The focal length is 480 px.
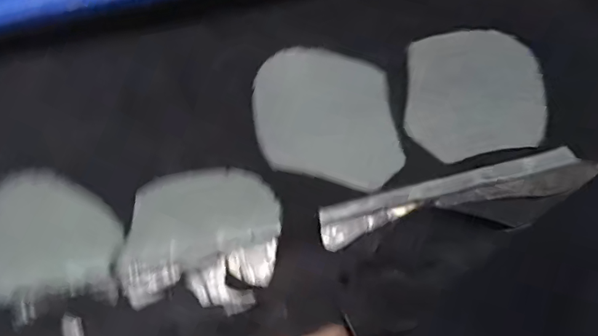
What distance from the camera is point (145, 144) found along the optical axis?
65.4 cm

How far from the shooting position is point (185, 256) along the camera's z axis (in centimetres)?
58.1

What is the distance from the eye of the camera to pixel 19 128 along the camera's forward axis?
2.071 feet

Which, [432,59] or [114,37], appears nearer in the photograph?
[114,37]

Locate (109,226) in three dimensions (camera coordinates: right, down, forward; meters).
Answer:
(-0.234, 0.073, 0.566)

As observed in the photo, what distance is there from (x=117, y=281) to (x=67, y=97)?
0.269 metres

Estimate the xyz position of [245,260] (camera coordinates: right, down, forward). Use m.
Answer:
(-0.067, 0.113, 0.588)

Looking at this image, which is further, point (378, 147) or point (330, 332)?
point (378, 147)

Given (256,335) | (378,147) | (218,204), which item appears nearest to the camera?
(256,335)

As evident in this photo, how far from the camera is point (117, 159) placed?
2.161 feet

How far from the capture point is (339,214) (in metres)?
0.612

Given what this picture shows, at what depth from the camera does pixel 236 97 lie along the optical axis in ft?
2.140

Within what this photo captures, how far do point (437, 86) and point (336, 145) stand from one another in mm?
173

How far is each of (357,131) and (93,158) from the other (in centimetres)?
36.9

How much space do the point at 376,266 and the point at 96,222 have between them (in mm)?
337

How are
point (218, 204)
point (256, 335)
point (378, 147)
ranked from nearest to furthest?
point (256, 335)
point (218, 204)
point (378, 147)

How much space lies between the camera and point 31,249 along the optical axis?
533mm

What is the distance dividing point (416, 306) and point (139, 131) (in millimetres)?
411

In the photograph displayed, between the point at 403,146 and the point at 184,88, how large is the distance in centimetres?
30.0

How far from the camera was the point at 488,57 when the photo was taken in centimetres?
73.5

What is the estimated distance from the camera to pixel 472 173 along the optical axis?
2.196 feet

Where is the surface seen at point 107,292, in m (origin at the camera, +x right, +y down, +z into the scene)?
(-0.228, 0.149, 0.549)

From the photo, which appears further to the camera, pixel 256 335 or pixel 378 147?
pixel 378 147
